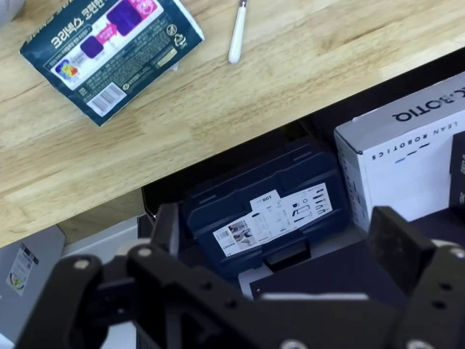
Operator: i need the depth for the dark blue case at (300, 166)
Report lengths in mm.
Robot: approximately 796 mm
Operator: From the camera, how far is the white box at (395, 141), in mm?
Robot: approximately 699 mm
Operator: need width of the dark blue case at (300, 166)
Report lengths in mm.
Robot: approximately 375 mm
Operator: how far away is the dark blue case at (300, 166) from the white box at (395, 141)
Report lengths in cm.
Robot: approximately 19.3 cm
